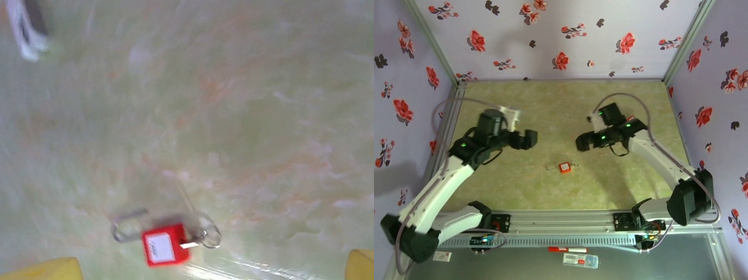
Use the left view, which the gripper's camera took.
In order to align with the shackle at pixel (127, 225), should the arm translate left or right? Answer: left
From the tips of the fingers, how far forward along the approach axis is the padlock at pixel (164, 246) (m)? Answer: approx. 0.153m
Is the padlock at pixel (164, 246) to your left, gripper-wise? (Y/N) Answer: Y
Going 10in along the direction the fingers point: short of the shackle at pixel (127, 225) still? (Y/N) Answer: N
